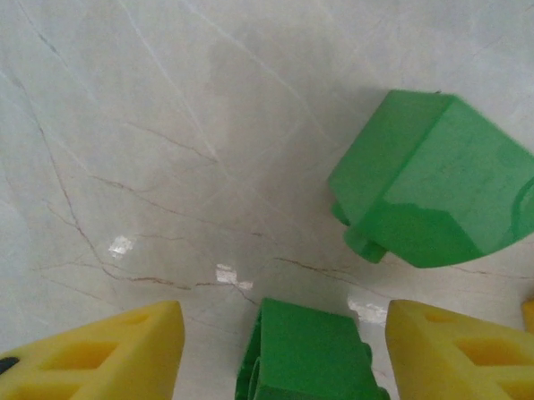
If someone at the camera is told to take the leftmost of the two, which do they pick, the larger green brick located at <448, 181> or the small green brick located at <305, 355>?

The small green brick.

Which direction, right or left as seen by the camera, moves the larger green brick located at <448, 181> horizontally farther from the small green brick located at <305, 355>?

Right.

Which of the larger green brick located at <448, 181> or the small green brick located at <305, 355> sits with a smaller gap to the image's lower border?

The small green brick.

Treated as a south-up map, would the larger green brick located at <448, 181> lie to the south of the small green brick located at <305, 355>?

Yes.

